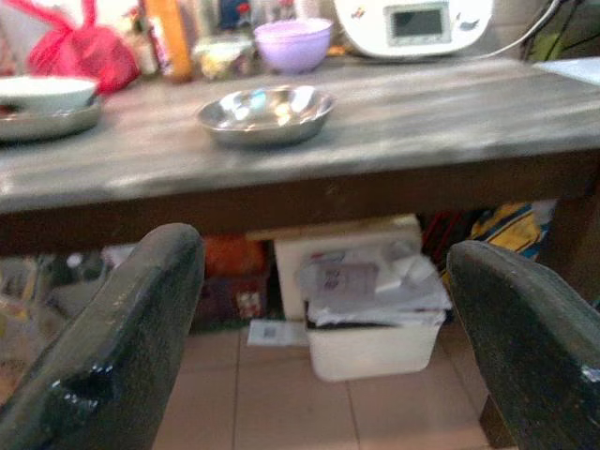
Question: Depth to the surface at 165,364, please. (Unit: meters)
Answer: 0.074 meters

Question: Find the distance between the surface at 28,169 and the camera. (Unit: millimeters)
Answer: 383 millimeters

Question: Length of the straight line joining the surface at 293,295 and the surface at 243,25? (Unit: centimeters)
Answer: 67.0 centimeters

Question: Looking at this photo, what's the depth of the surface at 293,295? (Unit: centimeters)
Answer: 103.1 centimeters

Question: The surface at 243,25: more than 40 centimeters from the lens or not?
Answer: yes

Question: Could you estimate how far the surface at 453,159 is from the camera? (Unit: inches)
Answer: 14.5 inches

